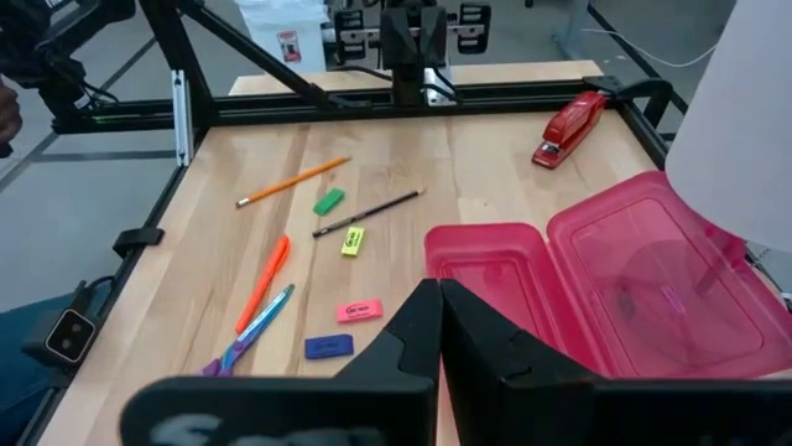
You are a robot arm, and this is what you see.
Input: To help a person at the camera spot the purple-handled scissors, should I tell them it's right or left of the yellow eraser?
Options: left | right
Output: left
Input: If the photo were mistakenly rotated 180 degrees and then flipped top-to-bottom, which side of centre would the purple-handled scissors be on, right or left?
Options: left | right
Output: right
